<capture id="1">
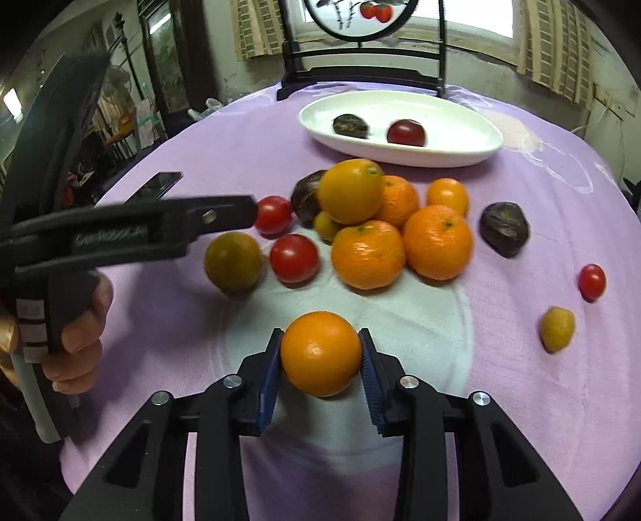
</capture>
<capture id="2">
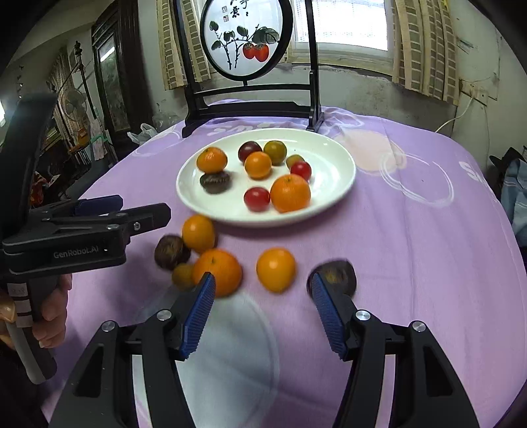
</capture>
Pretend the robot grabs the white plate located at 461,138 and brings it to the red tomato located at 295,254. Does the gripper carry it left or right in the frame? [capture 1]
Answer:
Left
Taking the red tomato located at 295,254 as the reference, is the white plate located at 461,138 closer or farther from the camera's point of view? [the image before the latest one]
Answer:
Farther
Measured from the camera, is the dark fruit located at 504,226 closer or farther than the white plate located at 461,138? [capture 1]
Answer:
Closer
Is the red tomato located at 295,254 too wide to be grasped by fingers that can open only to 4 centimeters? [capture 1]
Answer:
No
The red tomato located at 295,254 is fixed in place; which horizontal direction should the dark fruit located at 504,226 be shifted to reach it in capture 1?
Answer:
Left
